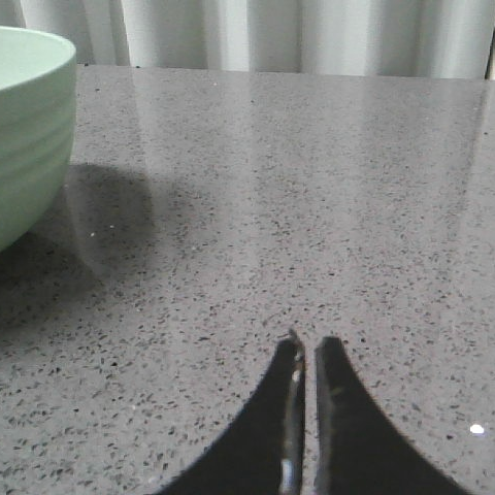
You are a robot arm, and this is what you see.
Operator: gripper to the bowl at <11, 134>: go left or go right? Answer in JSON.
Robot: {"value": "left"}
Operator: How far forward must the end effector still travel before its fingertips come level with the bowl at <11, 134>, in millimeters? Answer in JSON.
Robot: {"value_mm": 94}
